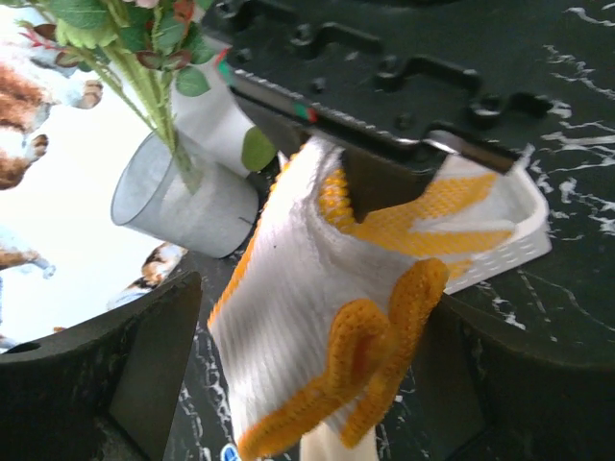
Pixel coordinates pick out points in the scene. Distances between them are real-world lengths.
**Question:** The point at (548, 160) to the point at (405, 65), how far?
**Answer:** ~33.7 centimeters

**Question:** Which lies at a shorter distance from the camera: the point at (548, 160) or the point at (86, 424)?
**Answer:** the point at (86, 424)

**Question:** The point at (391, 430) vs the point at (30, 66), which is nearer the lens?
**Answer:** the point at (391, 430)

